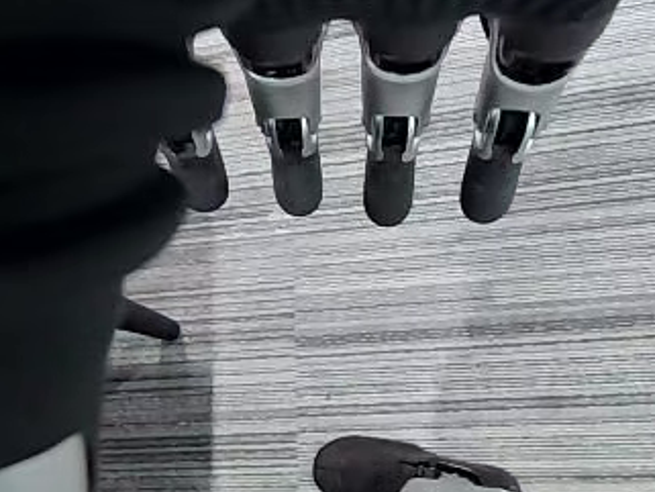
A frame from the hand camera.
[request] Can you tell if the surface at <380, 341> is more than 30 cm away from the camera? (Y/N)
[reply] Y
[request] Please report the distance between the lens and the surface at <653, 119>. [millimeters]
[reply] roughly 614 mm
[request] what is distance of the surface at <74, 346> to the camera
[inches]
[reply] roughly 2.6 in
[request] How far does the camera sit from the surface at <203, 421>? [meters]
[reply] roughly 0.637 m
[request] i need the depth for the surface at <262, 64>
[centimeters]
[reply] roughly 14.1 cm
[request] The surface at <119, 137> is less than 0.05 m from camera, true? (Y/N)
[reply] N
